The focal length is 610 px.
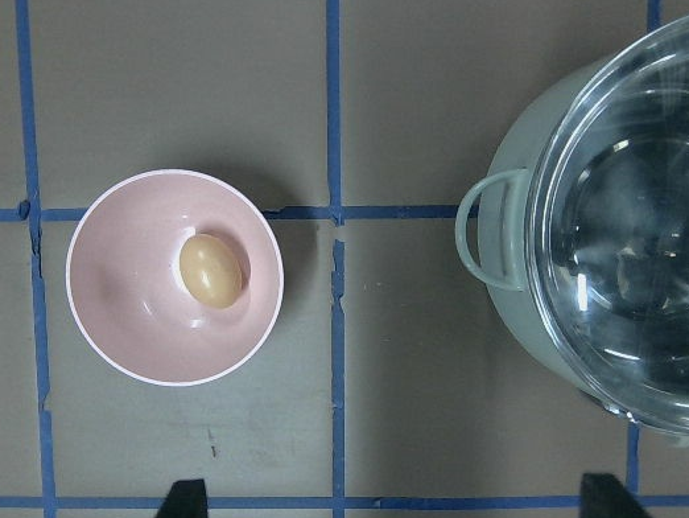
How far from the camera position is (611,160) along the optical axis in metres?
0.425

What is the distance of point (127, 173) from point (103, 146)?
2.8 cm

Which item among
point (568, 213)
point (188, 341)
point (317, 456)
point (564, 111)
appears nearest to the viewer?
point (564, 111)

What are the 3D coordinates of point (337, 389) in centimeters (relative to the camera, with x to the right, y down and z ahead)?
(-0.6, 10.4, 48.6)

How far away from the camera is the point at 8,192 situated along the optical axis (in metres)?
0.477

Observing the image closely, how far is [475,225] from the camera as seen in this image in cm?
47.3

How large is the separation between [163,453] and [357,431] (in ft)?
0.519

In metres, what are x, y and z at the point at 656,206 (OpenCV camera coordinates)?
(0.220, -0.037, 0.433)

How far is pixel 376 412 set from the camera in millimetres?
487

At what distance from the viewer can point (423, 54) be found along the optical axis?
1.531 ft

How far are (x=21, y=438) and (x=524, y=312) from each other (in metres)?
0.406

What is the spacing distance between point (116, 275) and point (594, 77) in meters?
0.345

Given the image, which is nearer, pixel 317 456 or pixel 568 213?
pixel 568 213

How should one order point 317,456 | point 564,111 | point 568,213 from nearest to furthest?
1. point 564,111
2. point 568,213
3. point 317,456

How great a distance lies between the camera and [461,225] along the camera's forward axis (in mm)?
359

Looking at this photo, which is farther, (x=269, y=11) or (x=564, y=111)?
(x=269, y=11)

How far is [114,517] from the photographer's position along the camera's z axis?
49.6 cm

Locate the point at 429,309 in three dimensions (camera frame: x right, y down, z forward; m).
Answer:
(0.067, 0.040, 0.481)

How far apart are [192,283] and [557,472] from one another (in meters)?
0.325

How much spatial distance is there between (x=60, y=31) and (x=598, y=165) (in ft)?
1.341

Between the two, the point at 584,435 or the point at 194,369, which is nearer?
the point at 194,369

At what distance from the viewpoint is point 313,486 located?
49.2 centimetres

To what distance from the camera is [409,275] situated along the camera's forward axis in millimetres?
479
